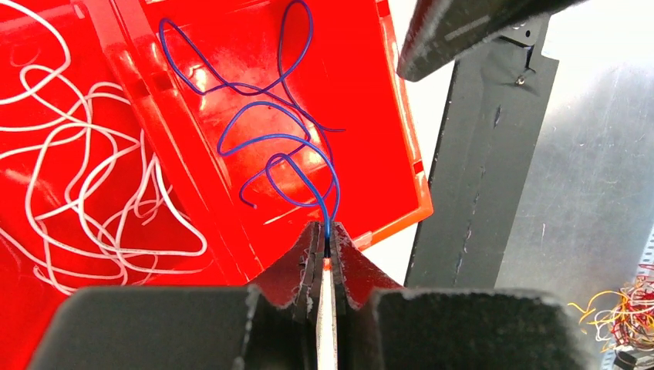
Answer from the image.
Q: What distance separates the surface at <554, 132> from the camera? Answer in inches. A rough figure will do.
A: 14
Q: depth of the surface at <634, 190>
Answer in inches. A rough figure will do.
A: 18
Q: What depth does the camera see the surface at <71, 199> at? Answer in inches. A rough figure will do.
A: 8
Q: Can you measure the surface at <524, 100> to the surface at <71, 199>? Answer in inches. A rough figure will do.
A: 15
